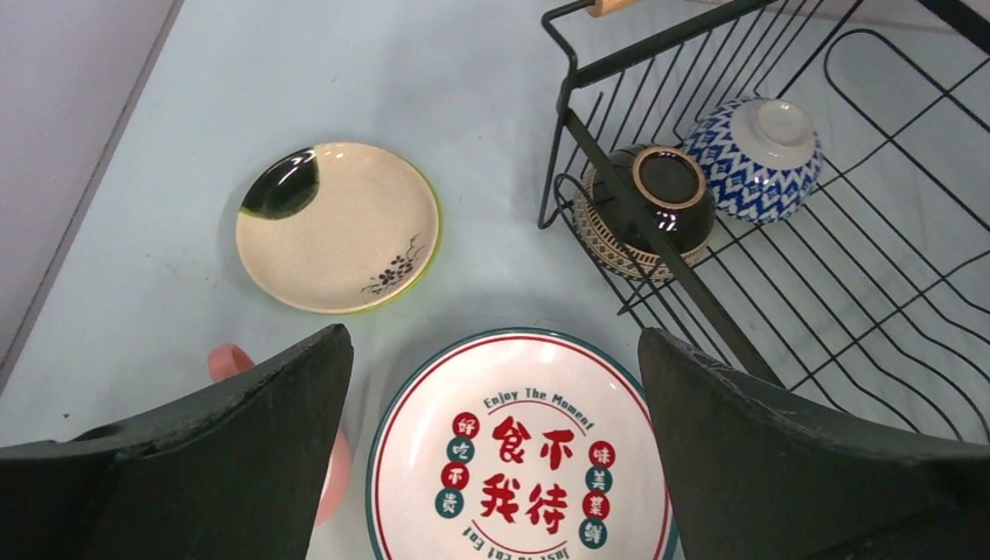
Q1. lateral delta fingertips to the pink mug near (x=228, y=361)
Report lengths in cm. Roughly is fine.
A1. Left by 15 cm.

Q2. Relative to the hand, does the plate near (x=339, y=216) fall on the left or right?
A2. Left.

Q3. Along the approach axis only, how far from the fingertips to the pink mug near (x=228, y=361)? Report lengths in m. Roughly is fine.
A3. 0.06 m.

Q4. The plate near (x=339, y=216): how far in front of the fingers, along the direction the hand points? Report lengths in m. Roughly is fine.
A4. 0.22 m.

